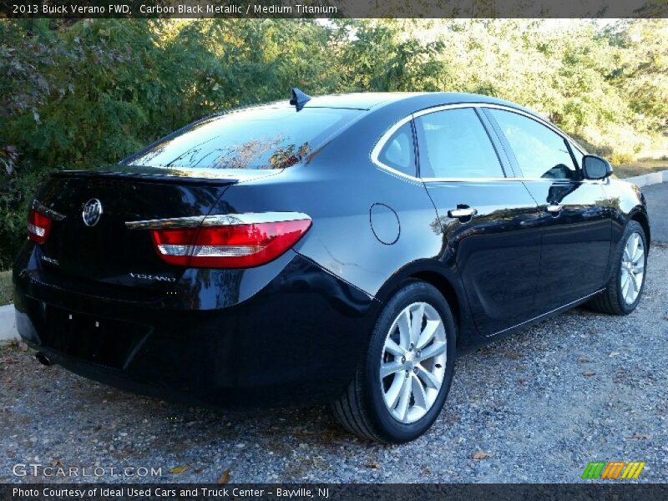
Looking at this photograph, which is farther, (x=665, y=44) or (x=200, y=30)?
(x=665, y=44)

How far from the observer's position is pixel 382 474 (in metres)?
2.95

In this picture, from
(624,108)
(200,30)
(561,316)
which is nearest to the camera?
(561,316)

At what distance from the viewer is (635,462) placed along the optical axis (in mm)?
3055

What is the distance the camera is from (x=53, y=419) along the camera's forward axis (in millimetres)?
3502

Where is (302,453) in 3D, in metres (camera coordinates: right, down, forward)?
(-0.14, 0.91, 3.12)

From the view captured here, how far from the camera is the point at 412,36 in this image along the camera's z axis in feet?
44.0

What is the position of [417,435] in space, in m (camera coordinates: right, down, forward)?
(0.38, 0.85, 3.24)

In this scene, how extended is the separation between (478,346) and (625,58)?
19.5 m

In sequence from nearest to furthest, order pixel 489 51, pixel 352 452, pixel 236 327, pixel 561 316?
pixel 236 327, pixel 352 452, pixel 561 316, pixel 489 51

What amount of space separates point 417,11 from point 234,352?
45.0 feet

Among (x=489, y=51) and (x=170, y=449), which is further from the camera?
(x=489, y=51)

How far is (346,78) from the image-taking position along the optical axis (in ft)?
41.2

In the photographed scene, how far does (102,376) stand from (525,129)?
2928 millimetres

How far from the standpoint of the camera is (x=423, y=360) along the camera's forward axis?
3.30m

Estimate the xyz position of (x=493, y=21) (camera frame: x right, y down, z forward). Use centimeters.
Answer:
(364, -522, 1599)

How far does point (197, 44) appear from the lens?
7828 mm

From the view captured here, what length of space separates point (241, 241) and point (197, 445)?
1.17 meters

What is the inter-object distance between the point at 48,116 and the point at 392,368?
5074mm

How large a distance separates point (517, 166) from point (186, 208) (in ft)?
7.28

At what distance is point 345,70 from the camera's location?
41.5 feet

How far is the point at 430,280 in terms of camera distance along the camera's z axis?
131 inches
